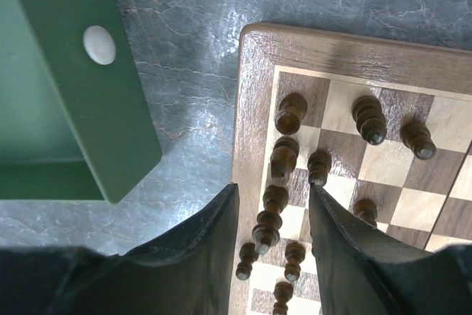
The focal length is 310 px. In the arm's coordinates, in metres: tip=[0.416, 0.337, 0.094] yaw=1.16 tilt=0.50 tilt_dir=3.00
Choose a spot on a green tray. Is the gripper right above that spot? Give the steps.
Green tray: at (69, 147)
Spot straight below the gripper: (278, 174)
Gap right in the picture: about -0.186 m
Gap up in the picture: about -0.018 m (as if seen from straight overhead; perspective puts the point's pixel above the landing spot)
Picture right, in the arm's axes = (cos(yaw), sin(yaw)) = (cos(1.16), sin(1.16)) = (0.399, 0.917)
Picture up, in the arm's axes = (-sin(yaw), cos(yaw)) = (-0.917, 0.399)
Move = gap right * picture right + gap up * picture up = -0.186 * (0.399, 0.917) + (-0.018) * (-0.917, 0.399) = (-0.058, -0.178) m
Target = tip + move = (0.416, 0.337) + (-0.058, -0.178) = (0.358, 0.159) m
Distance to move = sqrt((-0.058)^2 + (-0.178)^2) = 0.187 m
Lined up (within 0.02 m)? 0.187 >= 0.02, so no
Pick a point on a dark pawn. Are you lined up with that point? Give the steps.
Dark pawn: at (367, 111)
Spot straight below the gripper: (278, 174)
Gap right in the picture: about 0.045 m
Gap up in the picture: about 0.033 m
Picture right, in the arm's axes = (cos(yaw), sin(yaw)) = (cos(1.16), sin(1.16)) = (0.399, 0.917)
Picture up, in the arm's axes = (-sin(yaw), cos(yaw)) = (-0.917, 0.399)
Move = gap right * picture right + gap up * picture up = 0.045 * (0.399, 0.917) + 0.033 * (-0.917, 0.399) = (-0.012, 0.054) m
Target = tip + move = (0.416, 0.337) + (-0.012, 0.054) = (0.404, 0.391) m
Distance to move = sqrt((-0.012)^2 + 0.054^2) = 0.055 m
Lined up (within 0.02 m)? 0.055 >= 0.02, so no
